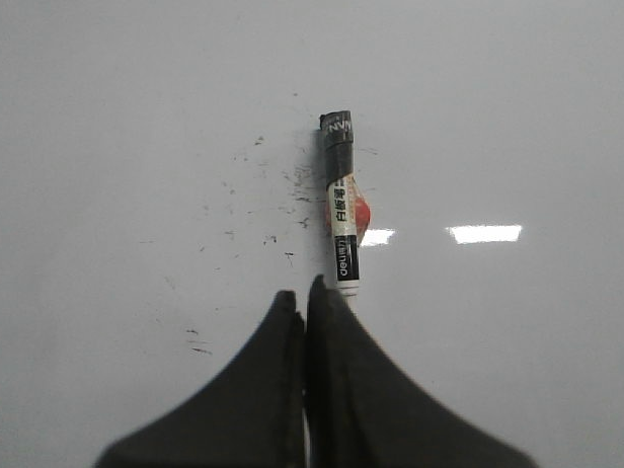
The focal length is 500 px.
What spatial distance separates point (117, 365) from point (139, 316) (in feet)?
0.11

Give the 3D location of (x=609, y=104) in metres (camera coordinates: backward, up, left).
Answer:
(-0.340, 0.089, -0.204)

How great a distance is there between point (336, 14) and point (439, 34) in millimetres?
73

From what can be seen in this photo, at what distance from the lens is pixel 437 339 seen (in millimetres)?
328

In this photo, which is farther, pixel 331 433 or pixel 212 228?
pixel 212 228

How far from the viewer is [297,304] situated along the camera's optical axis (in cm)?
33.1

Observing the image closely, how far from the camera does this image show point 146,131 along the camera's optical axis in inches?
13.47

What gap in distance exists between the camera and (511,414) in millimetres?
324

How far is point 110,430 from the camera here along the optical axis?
32.4cm

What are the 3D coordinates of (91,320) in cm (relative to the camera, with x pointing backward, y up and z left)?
(-33.0, -5.7, 14.4)

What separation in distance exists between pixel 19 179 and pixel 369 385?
0.34 m

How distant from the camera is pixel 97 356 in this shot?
0.33 metres

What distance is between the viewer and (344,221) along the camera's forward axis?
0.31 meters

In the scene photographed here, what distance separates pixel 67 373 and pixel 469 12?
1.197ft

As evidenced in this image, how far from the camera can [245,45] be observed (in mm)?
347

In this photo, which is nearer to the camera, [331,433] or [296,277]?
[331,433]

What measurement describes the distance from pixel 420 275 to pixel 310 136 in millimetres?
120

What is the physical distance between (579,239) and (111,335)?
314 millimetres

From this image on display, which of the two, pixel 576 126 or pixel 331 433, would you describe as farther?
pixel 576 126

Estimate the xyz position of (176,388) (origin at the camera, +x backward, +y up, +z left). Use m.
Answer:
(-0.326, -0.099, 0.087)

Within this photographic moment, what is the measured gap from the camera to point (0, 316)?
33.1 cm
